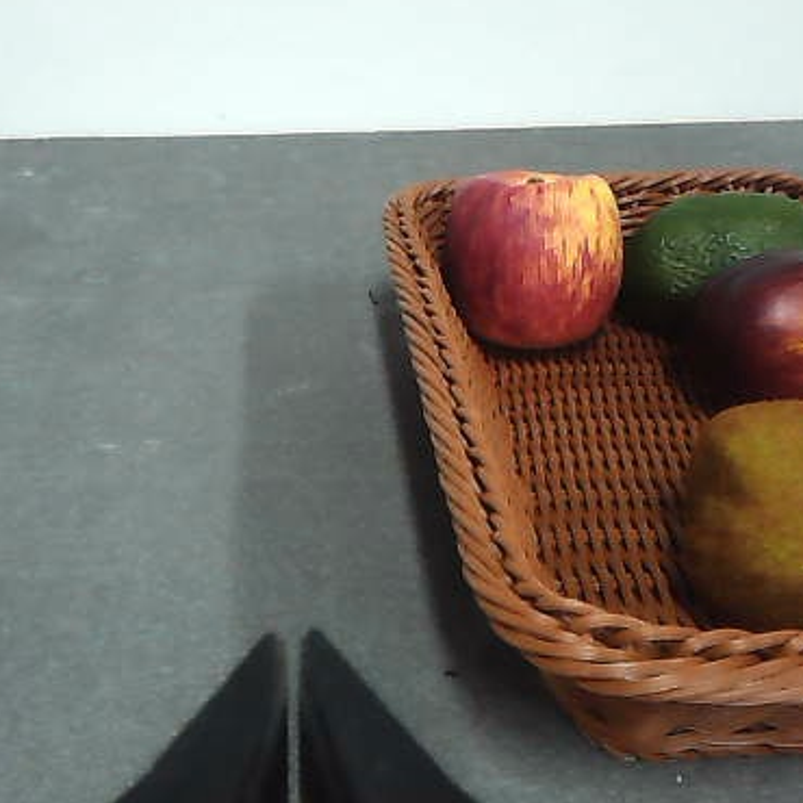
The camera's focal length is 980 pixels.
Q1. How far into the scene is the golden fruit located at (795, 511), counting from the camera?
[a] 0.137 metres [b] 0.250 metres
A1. [b]

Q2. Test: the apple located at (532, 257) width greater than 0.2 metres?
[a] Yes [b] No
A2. [b]

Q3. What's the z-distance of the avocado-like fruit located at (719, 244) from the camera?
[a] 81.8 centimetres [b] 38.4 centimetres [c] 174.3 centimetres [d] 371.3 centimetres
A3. [b]

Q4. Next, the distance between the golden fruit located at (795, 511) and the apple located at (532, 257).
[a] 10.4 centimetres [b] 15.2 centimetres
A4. [b]

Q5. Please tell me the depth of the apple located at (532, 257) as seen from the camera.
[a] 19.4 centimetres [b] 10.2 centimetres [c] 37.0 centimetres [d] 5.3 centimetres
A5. [c]

